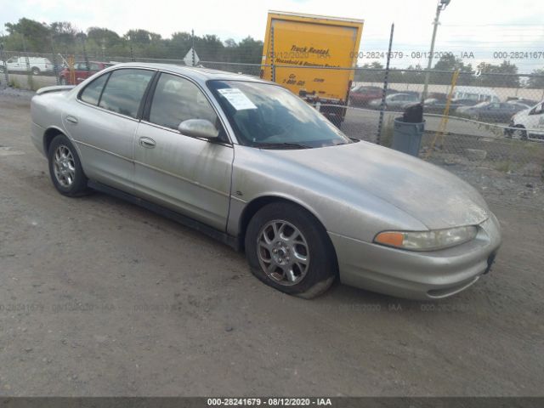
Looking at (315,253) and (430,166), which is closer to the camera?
(315,253)

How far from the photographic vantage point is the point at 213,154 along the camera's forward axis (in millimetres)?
3439

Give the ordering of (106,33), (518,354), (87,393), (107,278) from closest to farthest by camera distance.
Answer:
1. (87,393)
2. (518,354)
3. (107,278)
4. (106,33)

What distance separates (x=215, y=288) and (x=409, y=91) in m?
12.5

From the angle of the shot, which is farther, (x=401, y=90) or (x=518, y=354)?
(x=401, y=90)

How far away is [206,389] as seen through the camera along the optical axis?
225 centimetres

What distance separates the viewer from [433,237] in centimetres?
271

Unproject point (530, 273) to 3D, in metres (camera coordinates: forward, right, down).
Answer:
(3.82, 2.33, 0.62)

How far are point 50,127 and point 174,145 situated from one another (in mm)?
2060

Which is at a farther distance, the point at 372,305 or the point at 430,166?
the point at 430,166

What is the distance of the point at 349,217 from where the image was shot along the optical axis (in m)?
2.79

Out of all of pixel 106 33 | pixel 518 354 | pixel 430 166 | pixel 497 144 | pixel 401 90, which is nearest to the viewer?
pixel 518 354

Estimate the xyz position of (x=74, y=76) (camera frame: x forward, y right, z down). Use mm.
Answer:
(15992, -7462, -4798)

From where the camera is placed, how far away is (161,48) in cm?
1738

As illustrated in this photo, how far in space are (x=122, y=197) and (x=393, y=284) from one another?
2.86 meters

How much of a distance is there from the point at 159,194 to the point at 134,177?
365mm

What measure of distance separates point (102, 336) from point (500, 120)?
52.7 feet

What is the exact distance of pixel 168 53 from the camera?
666 inches

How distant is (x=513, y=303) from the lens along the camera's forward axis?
3.32 metres

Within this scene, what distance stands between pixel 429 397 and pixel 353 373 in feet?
1.38

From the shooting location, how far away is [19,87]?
18484mm

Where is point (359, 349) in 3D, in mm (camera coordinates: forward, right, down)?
(2664, 553, 917)

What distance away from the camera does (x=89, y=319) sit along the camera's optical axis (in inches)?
109
